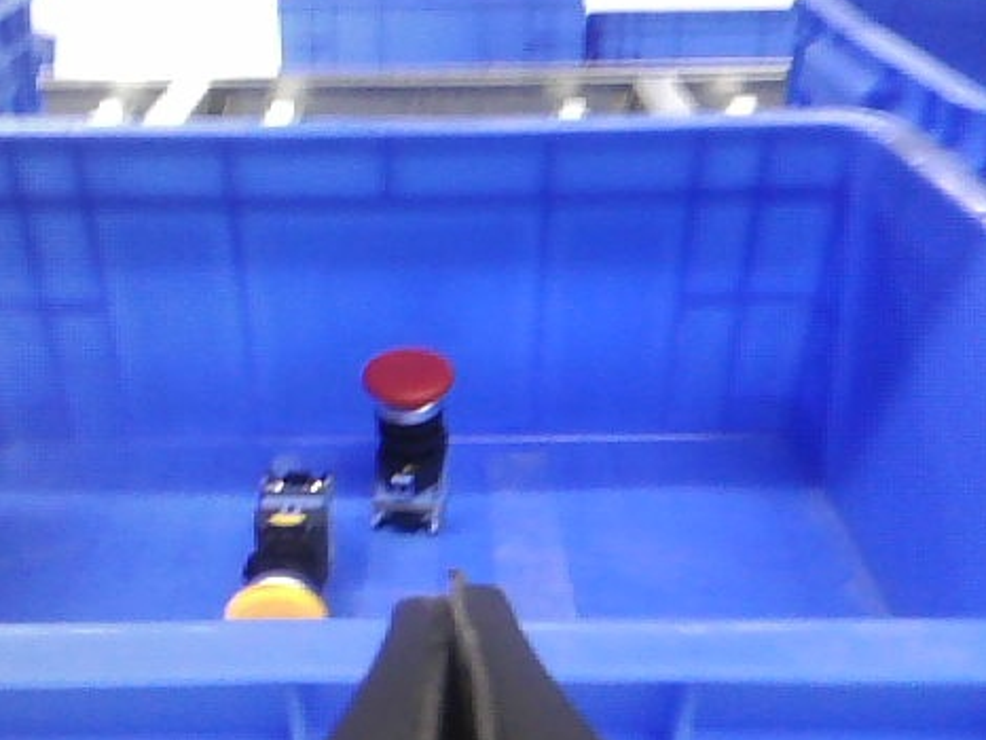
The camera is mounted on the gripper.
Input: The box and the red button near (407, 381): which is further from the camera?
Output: the red button
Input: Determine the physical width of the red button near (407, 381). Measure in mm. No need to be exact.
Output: roughly 38 millimeters
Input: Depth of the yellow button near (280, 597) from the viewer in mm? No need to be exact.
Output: roughly 385 millimeters
